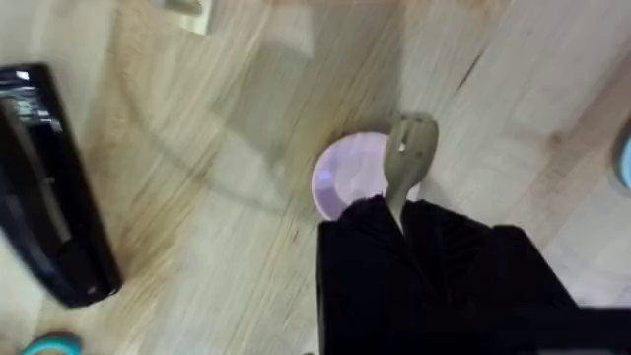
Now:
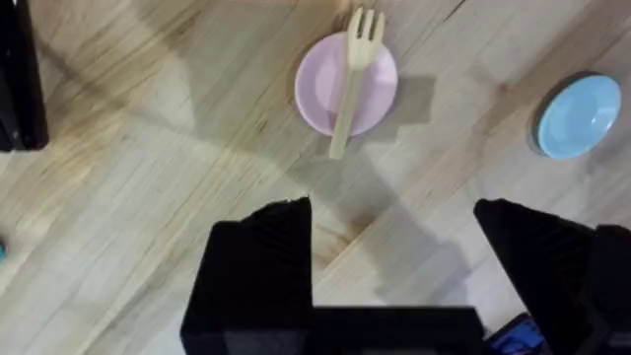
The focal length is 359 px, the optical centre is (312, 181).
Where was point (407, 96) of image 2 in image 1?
[438, 174]
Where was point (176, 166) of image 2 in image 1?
[227, 284]
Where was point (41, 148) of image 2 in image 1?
[117, 291]
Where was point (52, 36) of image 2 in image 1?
[109, 203]
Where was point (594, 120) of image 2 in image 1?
out of view
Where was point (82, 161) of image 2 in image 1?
[150, 294]
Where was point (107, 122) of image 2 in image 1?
[163, 259]
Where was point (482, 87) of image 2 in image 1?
[527, 144]
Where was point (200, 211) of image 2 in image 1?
[258, 321]
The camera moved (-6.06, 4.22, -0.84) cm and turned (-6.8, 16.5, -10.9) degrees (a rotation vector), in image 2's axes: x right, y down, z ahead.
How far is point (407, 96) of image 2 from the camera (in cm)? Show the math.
In image 1: (438, 174)
Lens distortion: small
Without the rotation = (438, 174) rotated by (6.8, -16.5, 10.9) degrees = (334, 146)
Parallax in x = 334 − 407 = -73 px
Pixels from centre = 334 − 312 = 22 px
Depth = (focal length × move right − pixels from centre × move ahead) ÷ parallax = (359 × (-6.06) − 22 × (-0.84)) ÷ (-73) = (-2175.54 − (-18.48)) ÷ (-73) = -2157.06 ÷ (-73) = 29.5 cm
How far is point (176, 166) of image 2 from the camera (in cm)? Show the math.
In image 1: (227, 284)
Lens distortion: small
Without the rotation = (227, 284) rotated by (6.8, -16.5, 10.9) degrees = (94, 219)
Parallax in x = 94 − 176 = -82 px
Pixels from centre = 94 − 312 = -218 px
Depth = (focal length × move right − pixels from centre × move ahead) ÷ parallax = (359 × (-6.06) − (-218) × (-0.84)) ÷ (-82) = (-2175.54 − 183.12) ÷ (-82) = -2358.66 ÷ (-82) = 28.8 cm
